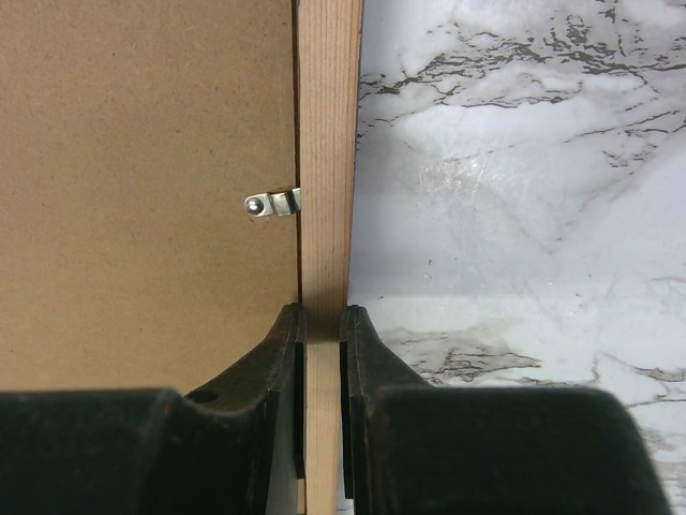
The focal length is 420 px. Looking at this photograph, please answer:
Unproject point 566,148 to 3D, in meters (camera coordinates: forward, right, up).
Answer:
(0.129, 0.068, 0.034)

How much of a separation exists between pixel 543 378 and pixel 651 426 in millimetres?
63

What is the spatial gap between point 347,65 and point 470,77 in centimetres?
3.6

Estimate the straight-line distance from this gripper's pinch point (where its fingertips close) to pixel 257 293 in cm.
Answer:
3.0

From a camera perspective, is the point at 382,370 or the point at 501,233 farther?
the point at 501,233

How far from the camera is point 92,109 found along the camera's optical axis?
12.7cm

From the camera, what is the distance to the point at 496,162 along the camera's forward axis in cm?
13.2

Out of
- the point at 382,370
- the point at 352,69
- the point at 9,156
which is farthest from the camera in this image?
the point at 9,156

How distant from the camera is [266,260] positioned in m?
0.152

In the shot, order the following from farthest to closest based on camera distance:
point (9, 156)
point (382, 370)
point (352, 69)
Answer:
point (9, 156) → point (352, 69) → point (382, 370)

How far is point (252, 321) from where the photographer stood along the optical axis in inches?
6.58

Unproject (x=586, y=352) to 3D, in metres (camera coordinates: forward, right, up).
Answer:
(0.171, 0.099, -0.038)

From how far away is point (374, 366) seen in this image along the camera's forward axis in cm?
8.8

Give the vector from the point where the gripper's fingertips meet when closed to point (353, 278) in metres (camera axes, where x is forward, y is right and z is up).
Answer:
(0.009, 0.009, 0.013)

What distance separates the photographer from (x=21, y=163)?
0.451ft

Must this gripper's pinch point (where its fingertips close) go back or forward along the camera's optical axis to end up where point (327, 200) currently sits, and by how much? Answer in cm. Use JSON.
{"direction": "back", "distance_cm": 2.0}

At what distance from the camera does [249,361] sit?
0.306ft

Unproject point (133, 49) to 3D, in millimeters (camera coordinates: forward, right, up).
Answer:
(118, -60, 60)

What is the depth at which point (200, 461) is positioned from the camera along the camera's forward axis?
0.045 metres

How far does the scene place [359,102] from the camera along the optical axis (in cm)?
12.5

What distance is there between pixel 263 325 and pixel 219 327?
0.059ft

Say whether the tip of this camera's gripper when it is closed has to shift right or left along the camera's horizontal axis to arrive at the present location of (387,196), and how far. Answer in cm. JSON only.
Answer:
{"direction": "right", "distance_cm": 2.0}

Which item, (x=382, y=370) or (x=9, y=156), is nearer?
(x=382, y=370)

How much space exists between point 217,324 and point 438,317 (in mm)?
88

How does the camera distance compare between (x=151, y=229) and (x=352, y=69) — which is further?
(x=151, y=229)

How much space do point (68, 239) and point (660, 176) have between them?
20.2 centimetres

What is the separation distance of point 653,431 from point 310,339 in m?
0.170
